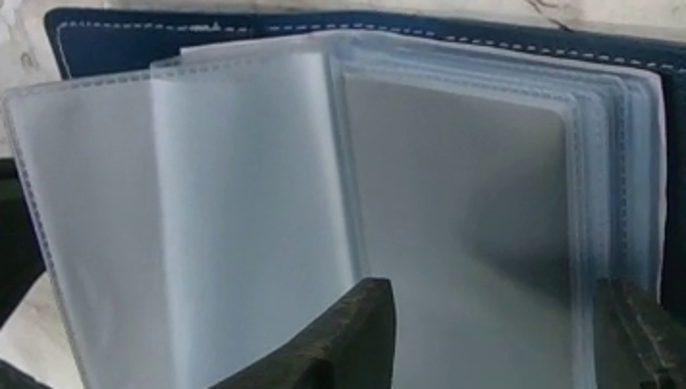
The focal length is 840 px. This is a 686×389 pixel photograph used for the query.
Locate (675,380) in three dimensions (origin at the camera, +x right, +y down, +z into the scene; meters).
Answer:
(0.037, 0.021, 0.088)

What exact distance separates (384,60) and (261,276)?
2.03 inches

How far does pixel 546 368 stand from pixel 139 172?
85mm

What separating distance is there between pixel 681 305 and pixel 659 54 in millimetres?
46

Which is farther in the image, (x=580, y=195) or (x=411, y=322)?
(x=411, y=322)

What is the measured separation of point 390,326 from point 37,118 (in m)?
0.073

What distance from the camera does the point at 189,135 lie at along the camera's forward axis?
16.4 centimetres

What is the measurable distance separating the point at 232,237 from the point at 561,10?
7.8 cm

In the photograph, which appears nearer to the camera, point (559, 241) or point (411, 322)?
point (559, 241)

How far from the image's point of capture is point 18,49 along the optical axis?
27.3 cm

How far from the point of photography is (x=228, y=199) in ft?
0.560

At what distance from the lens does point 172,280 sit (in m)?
0.176

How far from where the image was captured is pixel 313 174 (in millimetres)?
175

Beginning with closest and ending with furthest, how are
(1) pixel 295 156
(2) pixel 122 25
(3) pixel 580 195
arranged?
(3) pixel 580 195 → (1) pixel 295 156 → (2) pixel 122 25

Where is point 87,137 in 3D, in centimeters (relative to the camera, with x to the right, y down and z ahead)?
(-4.4, -1.0, 16.4)

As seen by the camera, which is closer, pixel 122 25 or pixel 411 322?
pixel 411 322

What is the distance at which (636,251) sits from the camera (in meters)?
0.140

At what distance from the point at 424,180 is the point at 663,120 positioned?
1.90 inches

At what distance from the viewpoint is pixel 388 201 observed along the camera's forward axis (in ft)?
0.560

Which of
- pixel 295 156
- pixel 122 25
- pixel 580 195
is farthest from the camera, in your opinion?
pixel 122 25

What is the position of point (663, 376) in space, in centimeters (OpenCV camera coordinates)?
(3.6, 2.1, 9.1)

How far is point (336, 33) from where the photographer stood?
0.172 metres

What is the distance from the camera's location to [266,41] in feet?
0.553
